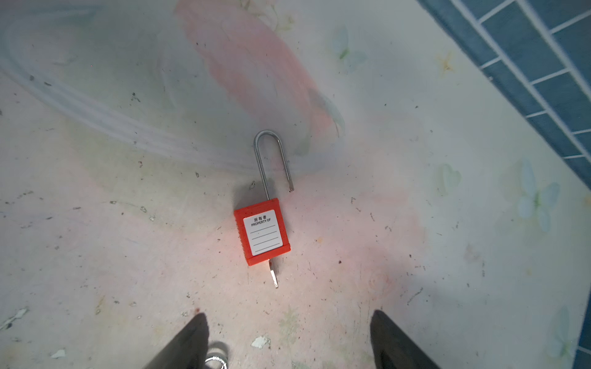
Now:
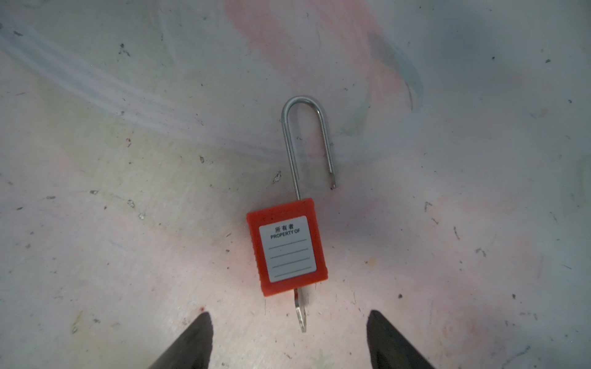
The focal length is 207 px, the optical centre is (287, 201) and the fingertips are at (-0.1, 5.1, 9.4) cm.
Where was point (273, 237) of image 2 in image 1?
[253, 224]
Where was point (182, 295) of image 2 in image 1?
[185, 275]
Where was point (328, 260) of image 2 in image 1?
[290, 239]
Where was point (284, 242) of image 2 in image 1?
[260, 228]
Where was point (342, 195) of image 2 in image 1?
[297, 196]
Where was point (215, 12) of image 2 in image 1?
[203, 72]
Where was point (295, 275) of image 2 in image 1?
[269, 249]
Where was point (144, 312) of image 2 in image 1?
[156, 291]
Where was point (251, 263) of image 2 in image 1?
[236, 247]
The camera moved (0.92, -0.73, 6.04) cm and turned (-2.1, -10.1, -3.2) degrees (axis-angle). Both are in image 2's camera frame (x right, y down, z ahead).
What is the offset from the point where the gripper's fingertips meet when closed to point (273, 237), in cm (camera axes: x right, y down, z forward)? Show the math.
Match in image 1: (253, 224)
Lens distortion: small
With the camera's turn undone = (253, 224) rotated by (2.1, 10.1, 3.2) degrees = (289, 215)
Shift in y = 215 - 237 = -22 px
Pixels from centre = 215 - 201 = 14 px
Depth = (focal length * move down - pixels from centre * move ahead) / shift = (207 * (-0.73) - 14 * 6.04) / (-22) = (-151.11 - 84.56) / (-22) = -235.67 / (-22) = 10.7 cm
Right of the camera: about -0.7 cm
Down from the camera: about 1.7 cm
From the fingertips = (right, down, depth) - fingertips = (-0.7, 1.7, 10.7) - (-0.1, 5.1, 9.4) = (-0.6, -3.4, 1.3) cm
Between the fingers? no
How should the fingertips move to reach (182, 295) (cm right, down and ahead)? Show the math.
Match in image 1: (185, 275)
Lens distortion: small
With the camera's turn undone = (185, 275) rotated by (2.1, 10.1, 3.2) degrees = (225, 258)
Shift in x = 225 - 182 = 43 px
Pixels from centre = 225 - 287 = -62 px
Depth = (focal length * move right - pixels from centre * move ahead) / shift = (207 * 0.92 - (-62) * 6.04) / 43 = (190.44 - (-374.48)) / 43 = 564.92 / 43 = 13.1 cm
Right of the camera: about -6.7 cm
Down from the camera: about 5.5 cm
From the fingertips = (right, down, depth) - fingertips = (-6.7, 5.5, 13.1) - (-0.1, 5.1, 9.4) = (-6.6, 0.4, 3.7) cm
Between the fingers? no
